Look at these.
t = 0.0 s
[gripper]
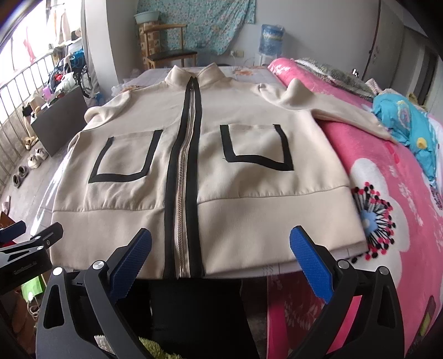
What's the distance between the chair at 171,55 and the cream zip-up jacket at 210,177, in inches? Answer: 57
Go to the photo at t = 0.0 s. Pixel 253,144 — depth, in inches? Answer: 11
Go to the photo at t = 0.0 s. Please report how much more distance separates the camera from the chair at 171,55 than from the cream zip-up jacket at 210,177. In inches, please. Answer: 35
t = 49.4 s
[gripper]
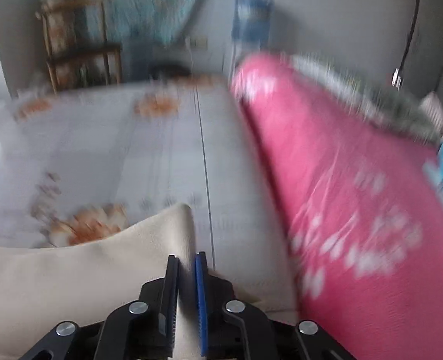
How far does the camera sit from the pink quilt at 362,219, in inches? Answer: 9
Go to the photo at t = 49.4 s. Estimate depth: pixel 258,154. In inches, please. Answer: 14
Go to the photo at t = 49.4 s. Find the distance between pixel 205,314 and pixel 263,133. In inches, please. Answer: 13
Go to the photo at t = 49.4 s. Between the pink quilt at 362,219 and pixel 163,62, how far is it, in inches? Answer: 66
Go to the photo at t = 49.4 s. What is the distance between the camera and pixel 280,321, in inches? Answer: 6
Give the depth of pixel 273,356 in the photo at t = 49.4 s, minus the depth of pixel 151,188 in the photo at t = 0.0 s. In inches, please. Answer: -7
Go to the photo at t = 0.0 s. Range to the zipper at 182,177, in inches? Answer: 9
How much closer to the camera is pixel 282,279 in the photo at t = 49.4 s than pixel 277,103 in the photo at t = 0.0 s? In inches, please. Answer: 7
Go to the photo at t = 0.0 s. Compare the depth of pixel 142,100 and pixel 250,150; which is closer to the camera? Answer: pixel 250,150
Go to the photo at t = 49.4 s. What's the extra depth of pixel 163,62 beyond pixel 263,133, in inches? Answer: 46
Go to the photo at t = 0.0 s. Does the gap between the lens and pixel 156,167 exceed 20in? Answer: no
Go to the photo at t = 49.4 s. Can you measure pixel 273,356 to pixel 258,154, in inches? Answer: 12
